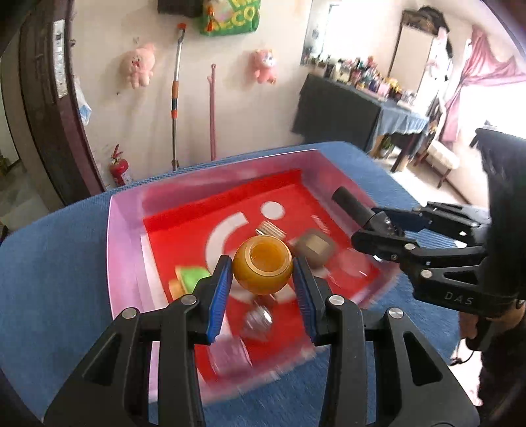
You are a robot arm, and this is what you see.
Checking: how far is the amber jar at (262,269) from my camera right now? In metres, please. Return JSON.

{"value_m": 0.114}

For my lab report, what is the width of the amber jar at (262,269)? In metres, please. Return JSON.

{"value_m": 0.035}

